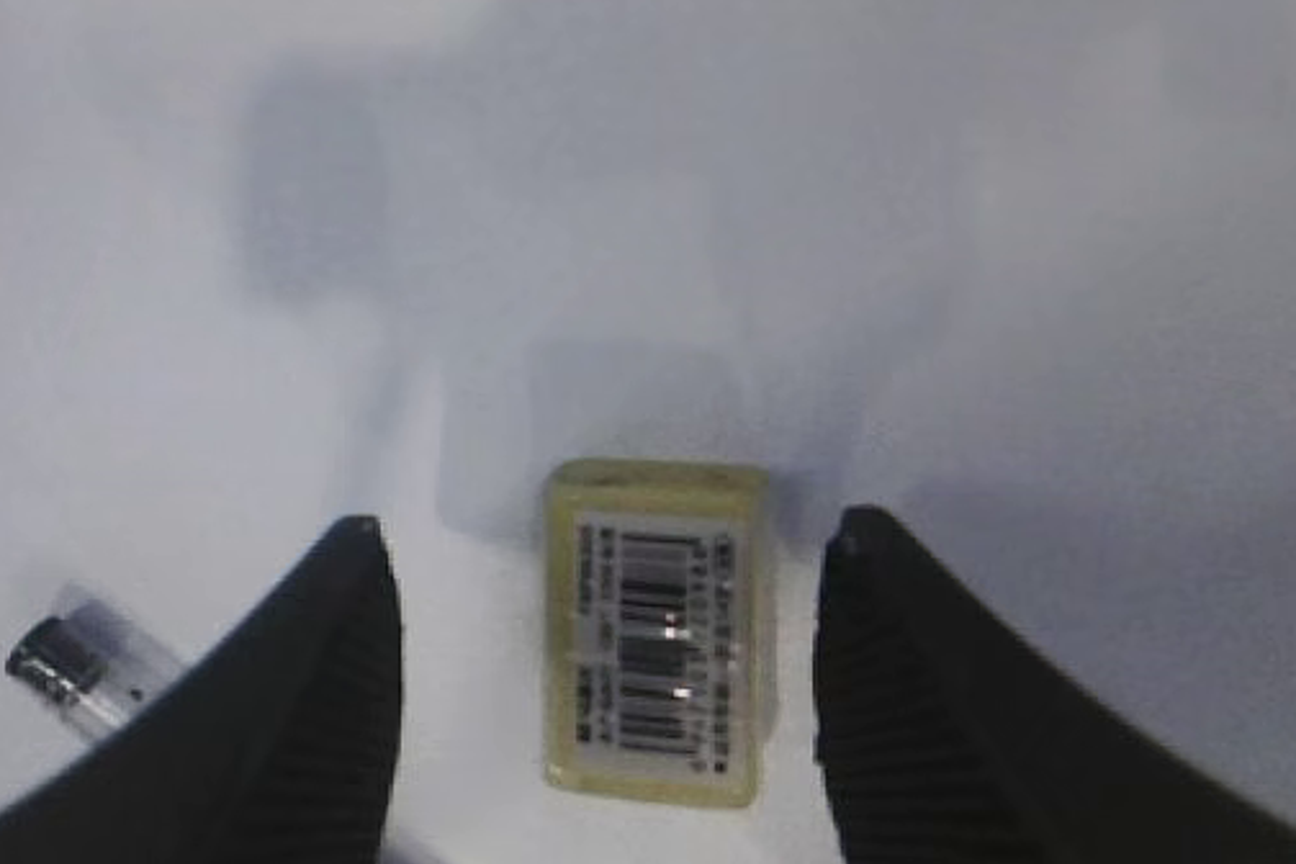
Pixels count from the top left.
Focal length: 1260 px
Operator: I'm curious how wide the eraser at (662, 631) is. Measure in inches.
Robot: Close to 0.9 inches.
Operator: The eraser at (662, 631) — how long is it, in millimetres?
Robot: About 33 millimetres, I think.
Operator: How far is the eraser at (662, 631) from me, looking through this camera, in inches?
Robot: I'd say 4.9 inches.
